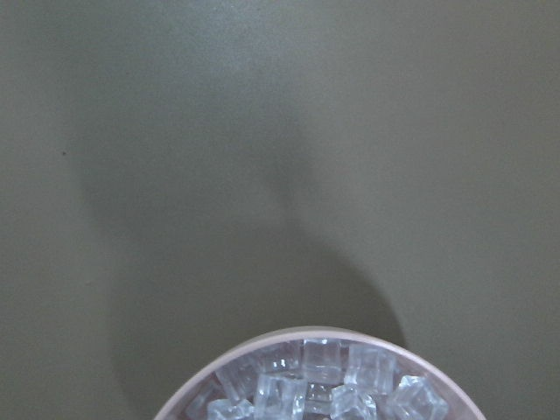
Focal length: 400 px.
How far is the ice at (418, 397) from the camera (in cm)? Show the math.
True size ~ 2.8 cm
Edge pixels: (388, 397), (440, 397)
Size in pixels = 440 - 388 = 52 px
Depth = focal length * true size / size in pixels = 400 * 2.8 / 52 = 21.5 cm
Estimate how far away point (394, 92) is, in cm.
30.1
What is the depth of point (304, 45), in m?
0.300
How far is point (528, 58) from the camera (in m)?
0.305
